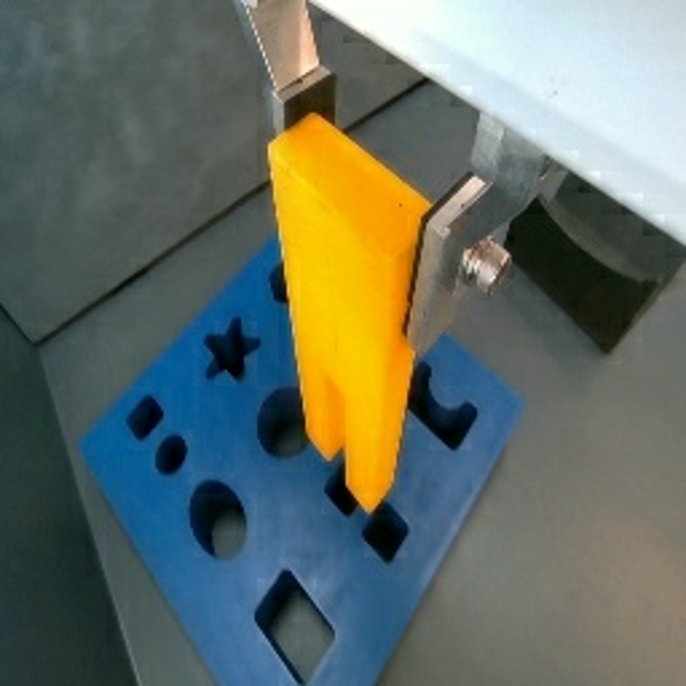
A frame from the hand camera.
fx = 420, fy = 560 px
Input: Does the gap between the lens and the spot at (x=569, y=79) exceed 0.1 m?
Output: No
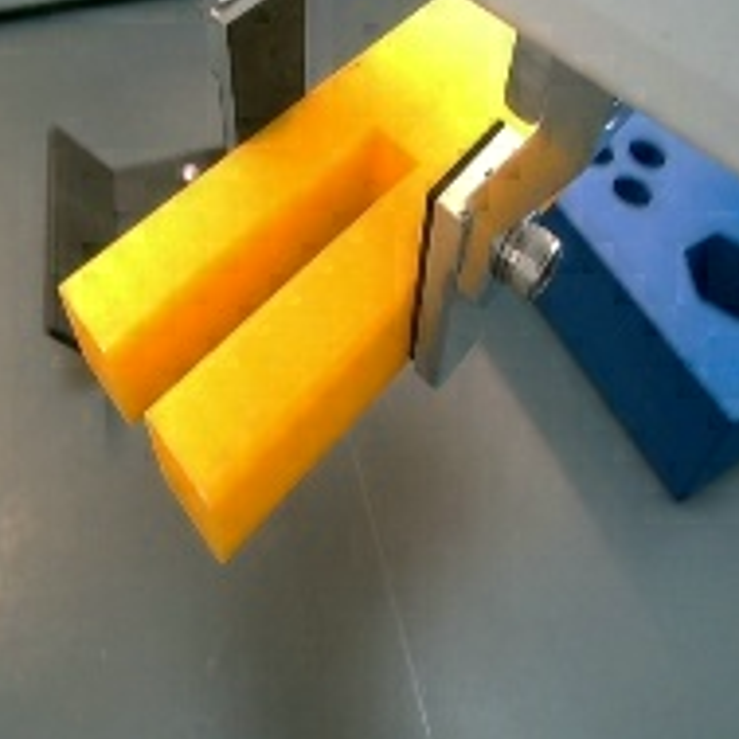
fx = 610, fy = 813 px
Input: Does the gap between the lens and the spot at (x=310, y=525) exceed 0.1 m?
Output: Yes
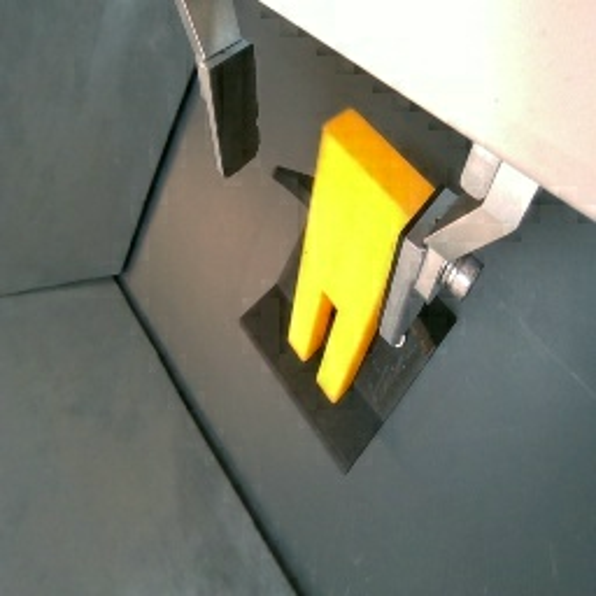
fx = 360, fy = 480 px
Input: Does the gap between the lens and the spot at (x=329, y=492) exceed 0.2 m?
Output: Yes
